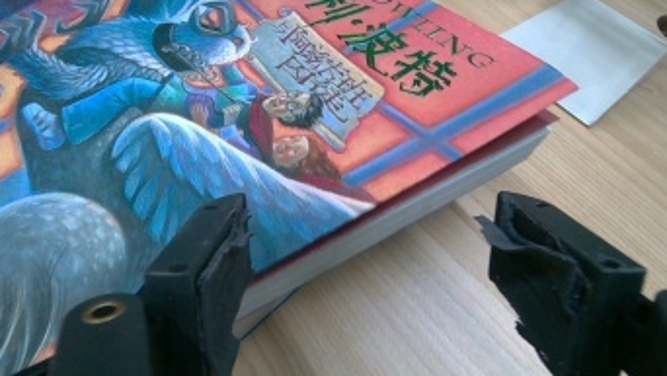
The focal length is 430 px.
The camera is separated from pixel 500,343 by 167 mm.
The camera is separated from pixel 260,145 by 141 mm.
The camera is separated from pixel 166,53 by 166 mm.
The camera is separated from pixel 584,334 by 69 mm.
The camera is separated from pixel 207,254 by 72 mm.
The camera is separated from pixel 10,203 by 123 mm.
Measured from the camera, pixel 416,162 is 131 mm away.
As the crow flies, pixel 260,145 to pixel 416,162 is 51 mm.
